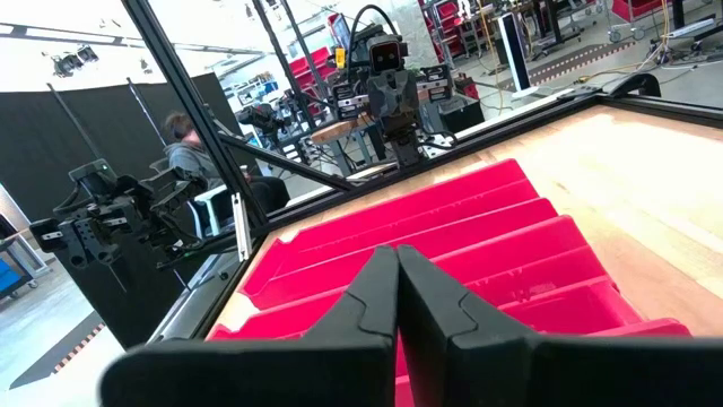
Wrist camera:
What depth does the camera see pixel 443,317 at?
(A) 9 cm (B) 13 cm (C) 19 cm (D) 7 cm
D
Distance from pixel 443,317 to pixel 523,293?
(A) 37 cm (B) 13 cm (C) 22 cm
C
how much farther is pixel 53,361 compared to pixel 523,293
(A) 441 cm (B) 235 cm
B
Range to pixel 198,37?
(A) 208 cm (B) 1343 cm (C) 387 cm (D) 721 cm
C
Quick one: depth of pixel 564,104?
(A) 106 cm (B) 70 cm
B
